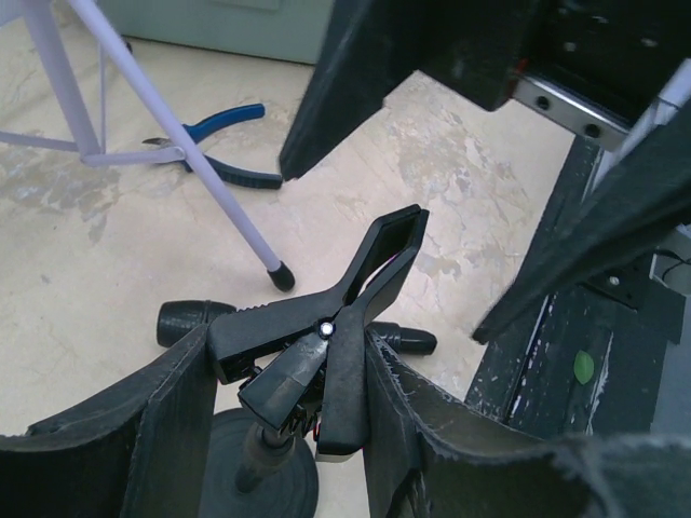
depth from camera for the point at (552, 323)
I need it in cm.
46.7 cm
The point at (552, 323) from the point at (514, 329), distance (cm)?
4.0 cm
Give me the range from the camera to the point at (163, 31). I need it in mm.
575 mm
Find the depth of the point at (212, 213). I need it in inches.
18.4 in
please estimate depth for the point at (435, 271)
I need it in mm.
478 mm
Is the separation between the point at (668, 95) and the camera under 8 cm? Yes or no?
no
